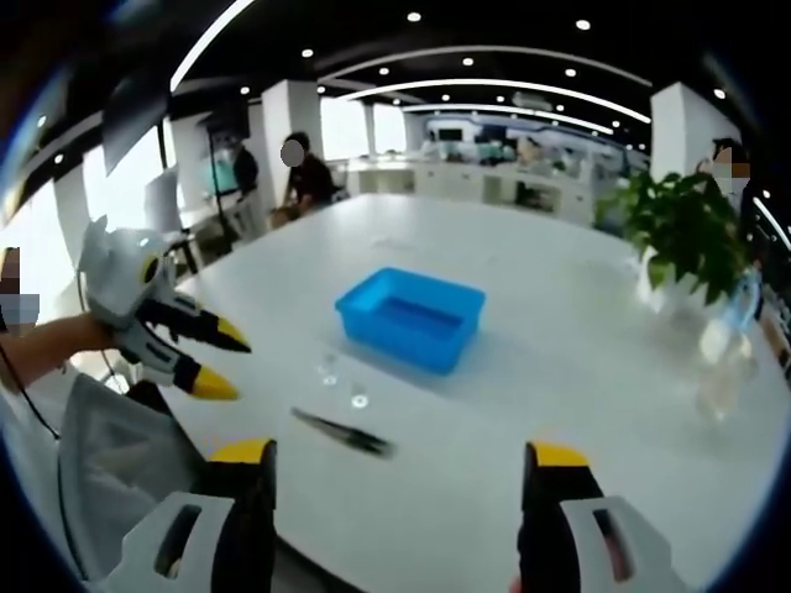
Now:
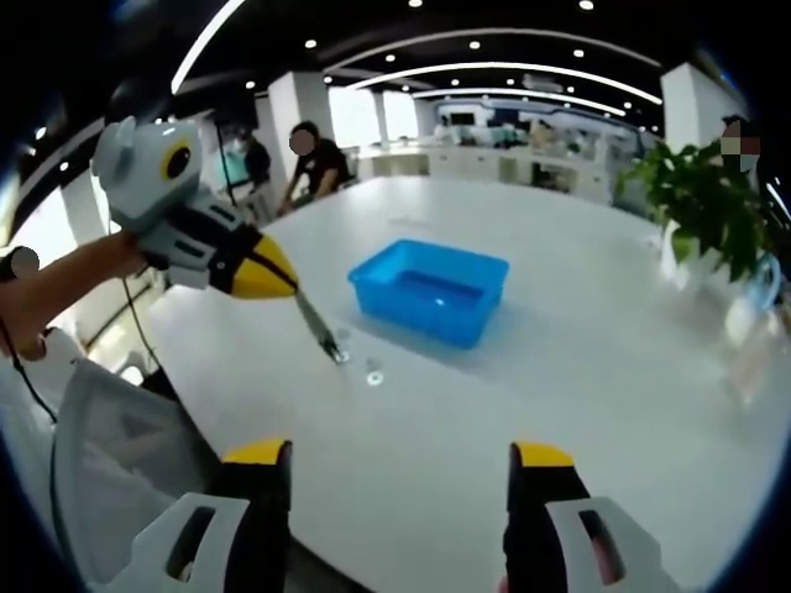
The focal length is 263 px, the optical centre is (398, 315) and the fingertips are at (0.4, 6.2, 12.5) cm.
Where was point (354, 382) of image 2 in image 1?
[339, 404]
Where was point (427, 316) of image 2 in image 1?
[408, 343]
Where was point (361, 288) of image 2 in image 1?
[346, 315]
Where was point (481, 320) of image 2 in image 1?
[459, 347]
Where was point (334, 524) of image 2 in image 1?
[323, 531]
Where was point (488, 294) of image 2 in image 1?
[466, 323]
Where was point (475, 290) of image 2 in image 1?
[454, 319]
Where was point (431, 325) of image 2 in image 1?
[412, 351]
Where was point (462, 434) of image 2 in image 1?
[442, 452]
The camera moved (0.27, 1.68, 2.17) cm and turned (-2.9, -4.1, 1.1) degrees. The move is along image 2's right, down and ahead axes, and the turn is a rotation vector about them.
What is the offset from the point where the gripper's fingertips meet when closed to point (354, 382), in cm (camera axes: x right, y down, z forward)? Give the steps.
Match in image 1: (339, 404)
Lens distortion: small
With the camera's turn undone = (339, 404) rotated by (2.9, 4.1, -1.1) degrees = (361, 389)
Shift in x = 361 − 354 = 7 px, too small to triangulate
Depth by eye ≈ 26.0 cm
Right of the camera ≈ -4.5 cm
Down from the camera ≈ 6.9 cm
From the fingertips = (right, down, depth) − fingertips = (-4.5, 6.9, 26.0) − (0.4, 6.2, 12.5) = (-4.9, 0.7, 13.5) cm
Is that point where the fingertips would close? no
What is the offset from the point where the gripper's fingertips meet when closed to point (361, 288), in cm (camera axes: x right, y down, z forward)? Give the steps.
Match in image 1: (346, 315)
Lens distortion: small
With the camera's turn undone = (346, 315) rotated by (2.9, 4.1, -1.1) degrees = (365, 303)
Shift in y = 303 − 288 = 15 px
Pixels from centre = 303 − 315 = -12 px
Depth = (focal length × move down − pixels from centre × move ahead) / shift = (263 × 1.68 − (-12) × 2.17) / 15 = (441.84 − (-26.04)) / 15 = 467.88 / 15 = 31.2 cm
Right of the camera = (x − centre x) × depth / focal length = (361 − 398) × 31.2 / 263 = -4.4 cm
Down from the camera = (y − centre y) × depth / focal length = (288 − 315) × 31.2 / 263 = -3.2 cm
From the fingertips = (right, down, depth) − fingertips = (-4.4, -3.2, 31.2) − (0.4, 6.2, 12.5) = (-4.8, -9.4, 18.7) cm
Is that point where the fingertips would close? no
